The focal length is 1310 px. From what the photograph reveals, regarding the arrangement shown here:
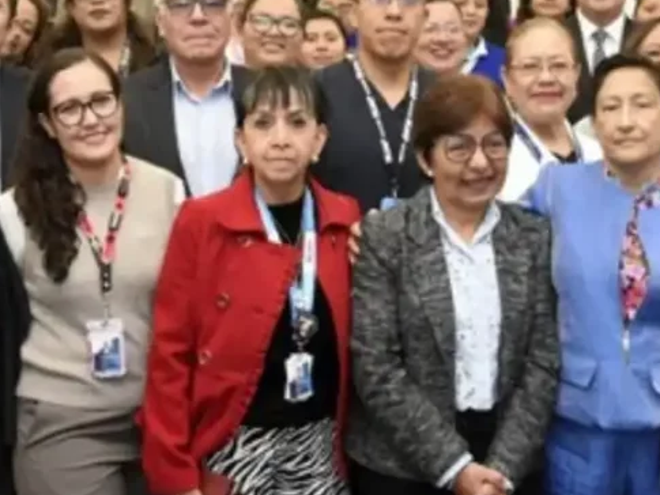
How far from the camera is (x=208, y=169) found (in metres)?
3.35

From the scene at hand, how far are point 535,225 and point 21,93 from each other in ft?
5.01

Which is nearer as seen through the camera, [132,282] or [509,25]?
[132,282]

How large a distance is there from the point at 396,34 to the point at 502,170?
2.60ft

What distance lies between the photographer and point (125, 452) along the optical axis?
2.74 metres

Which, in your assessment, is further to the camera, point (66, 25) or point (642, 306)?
point (66, 25)

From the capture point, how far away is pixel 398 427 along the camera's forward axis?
8.46 feet

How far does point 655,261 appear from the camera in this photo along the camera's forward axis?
2651 millimetres

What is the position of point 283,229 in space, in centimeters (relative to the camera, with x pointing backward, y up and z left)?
(-268, 4, 9)

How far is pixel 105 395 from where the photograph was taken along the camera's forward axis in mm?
2695

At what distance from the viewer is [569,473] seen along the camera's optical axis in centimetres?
272

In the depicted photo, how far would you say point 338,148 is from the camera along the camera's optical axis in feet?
10.6

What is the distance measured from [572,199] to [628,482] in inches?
23.2

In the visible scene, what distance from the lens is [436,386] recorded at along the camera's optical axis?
2.63 metres

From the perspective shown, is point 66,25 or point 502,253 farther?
point 66,25

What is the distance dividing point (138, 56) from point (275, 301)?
5.48 feet

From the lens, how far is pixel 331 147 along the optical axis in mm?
3238

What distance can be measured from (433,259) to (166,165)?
0.93m

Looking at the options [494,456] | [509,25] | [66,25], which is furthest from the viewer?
[509,25]

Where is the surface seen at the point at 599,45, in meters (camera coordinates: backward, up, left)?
(-4.47, 0.69, -0.92)

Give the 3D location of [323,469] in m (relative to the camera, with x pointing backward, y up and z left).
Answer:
(-2.68, -0.45, 0.01)

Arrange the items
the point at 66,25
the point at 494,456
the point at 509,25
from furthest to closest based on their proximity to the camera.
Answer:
1. the point at 509,25
2. the point at 66,25
3. the point at 494,456

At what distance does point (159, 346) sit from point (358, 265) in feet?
1.42
